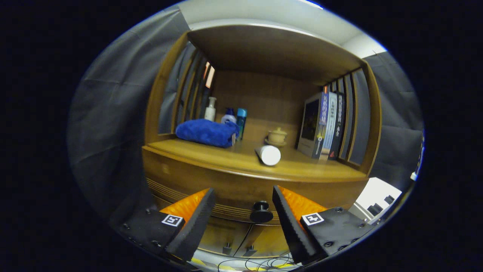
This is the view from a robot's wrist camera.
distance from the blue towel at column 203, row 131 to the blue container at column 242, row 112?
The blue towel at column 203, row 131 and the blue container at column 242, row 112 sit about 21.6 cm from each other.

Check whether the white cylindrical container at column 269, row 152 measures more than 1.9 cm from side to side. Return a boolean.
true

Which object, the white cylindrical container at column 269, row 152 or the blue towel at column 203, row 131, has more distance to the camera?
In terms of distance to the camera, between the white cylindrical container at column 269, row 152 and the blue towel at column 203, row 131 the larger belongs to the blue towel.

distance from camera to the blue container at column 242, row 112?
The estimated depth of the blue container at column 242, row 112 from the camera is 47.8 cm.

